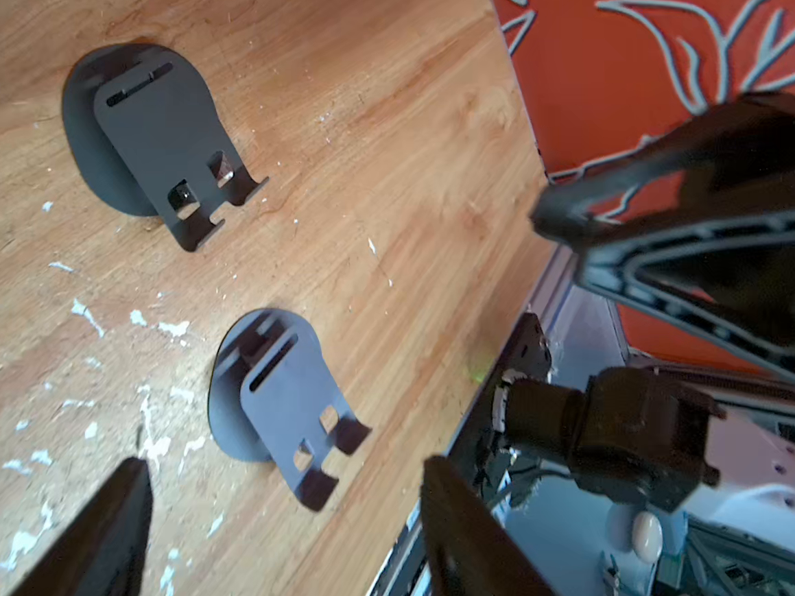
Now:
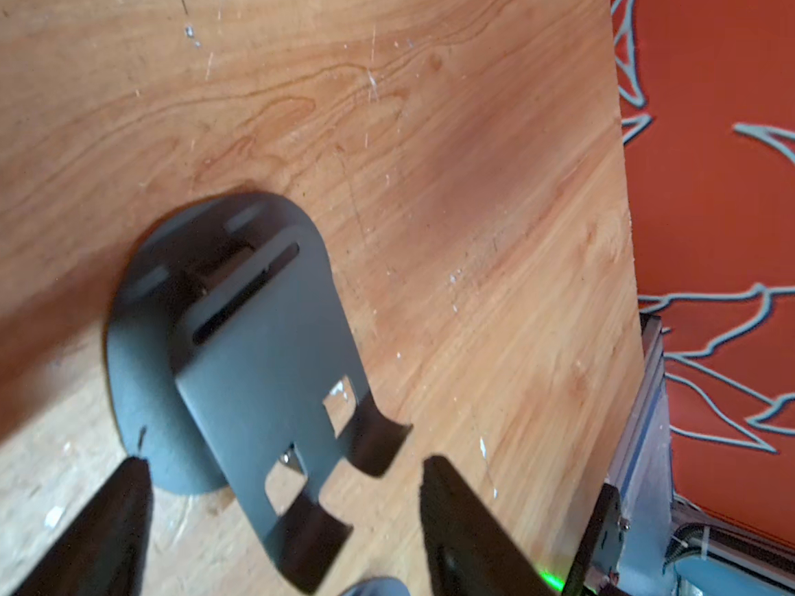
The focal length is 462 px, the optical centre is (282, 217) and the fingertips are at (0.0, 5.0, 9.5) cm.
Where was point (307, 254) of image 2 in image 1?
[179, 71]
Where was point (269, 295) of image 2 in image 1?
[154, 89]
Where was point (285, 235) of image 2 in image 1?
[160, 58]
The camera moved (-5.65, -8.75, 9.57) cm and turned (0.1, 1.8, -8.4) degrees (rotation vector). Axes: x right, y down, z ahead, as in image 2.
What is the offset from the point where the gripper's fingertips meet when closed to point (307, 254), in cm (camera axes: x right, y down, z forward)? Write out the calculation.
Match in image 1: (179, 71)
Lens distortion: small, but non-square pixels can throw off triangulation
Depth: about 14.0 cm
Right of the camera = (x - centre x) * depth / focal length = (307 - 282) * 14.0 / 462 = 0.8 cm
Down from the camera = (y - centre y) * depth / focal length = (254 - 217) * 14.0 / 462 = 1.1 cm
Offset = (right, down, depth) - fingertips = (0.8, 1.1, 14.0) - (0.0, 5.0, 9.5) = (0.8, -3.9, 4.5) cm
Between the fingers? no
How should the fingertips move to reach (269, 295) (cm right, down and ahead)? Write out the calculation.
Match in image 1: (154, 89)
Lens distortion: small, but non-square pixels can throw off triangulation
Depth: about 12.9 cm
Right of the camera: about -0.3 cm
Down from the camera: about 2.0 cm
Offset = (right, down, depth) - fingertips = (-0.3, 2.0, 12.9) - (0.0, 5.0, 9.5) = (-0.3, -3.0, 3.4) cm
Between the fingers? no
